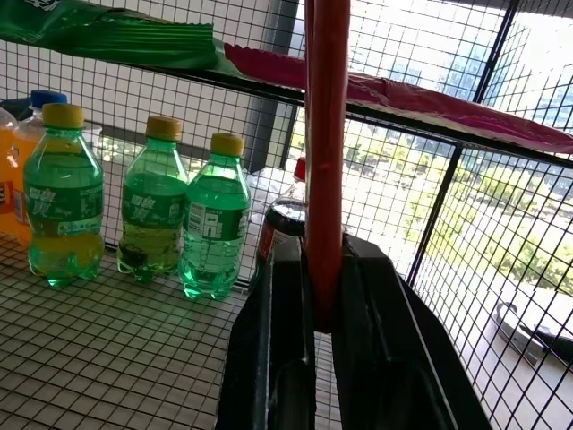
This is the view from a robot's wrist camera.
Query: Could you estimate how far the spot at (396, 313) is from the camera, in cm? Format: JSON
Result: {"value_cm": 6.3}
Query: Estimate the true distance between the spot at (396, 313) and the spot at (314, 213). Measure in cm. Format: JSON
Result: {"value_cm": 2.5}
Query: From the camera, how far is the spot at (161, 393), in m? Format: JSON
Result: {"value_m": 0.234}
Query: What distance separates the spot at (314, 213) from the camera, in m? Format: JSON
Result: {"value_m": 0.074}
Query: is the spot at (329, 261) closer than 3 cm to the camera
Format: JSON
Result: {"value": false}
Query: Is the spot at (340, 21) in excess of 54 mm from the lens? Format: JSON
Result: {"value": true}
